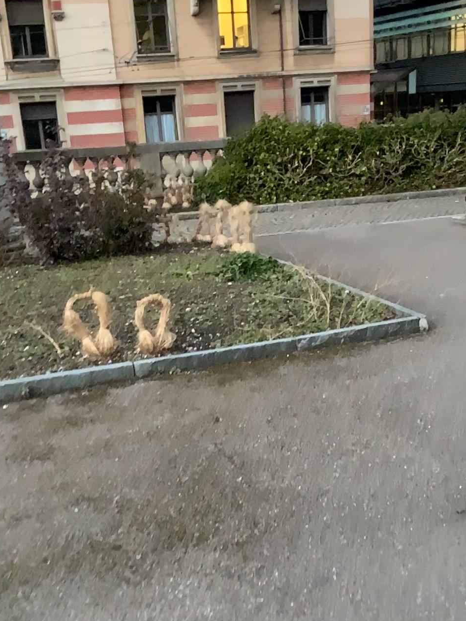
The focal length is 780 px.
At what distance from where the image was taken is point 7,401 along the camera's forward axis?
160 inches

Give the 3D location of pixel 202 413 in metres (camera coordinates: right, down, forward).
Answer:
(-0.14, 0.49, 3.75)

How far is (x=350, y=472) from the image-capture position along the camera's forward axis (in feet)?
10.0

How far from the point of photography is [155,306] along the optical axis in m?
4.59

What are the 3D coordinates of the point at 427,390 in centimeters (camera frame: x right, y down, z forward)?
(95, 39, 378)

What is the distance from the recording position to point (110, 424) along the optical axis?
3.70 meters

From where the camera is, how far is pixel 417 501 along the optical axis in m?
2.79

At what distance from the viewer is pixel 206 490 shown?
119 inches

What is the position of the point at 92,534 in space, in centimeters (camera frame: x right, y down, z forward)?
(-50, 79, 275)

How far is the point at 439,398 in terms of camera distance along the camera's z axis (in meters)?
3.68

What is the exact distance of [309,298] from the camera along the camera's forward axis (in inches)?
186

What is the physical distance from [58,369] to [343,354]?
5.20ft

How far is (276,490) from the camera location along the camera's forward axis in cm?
297
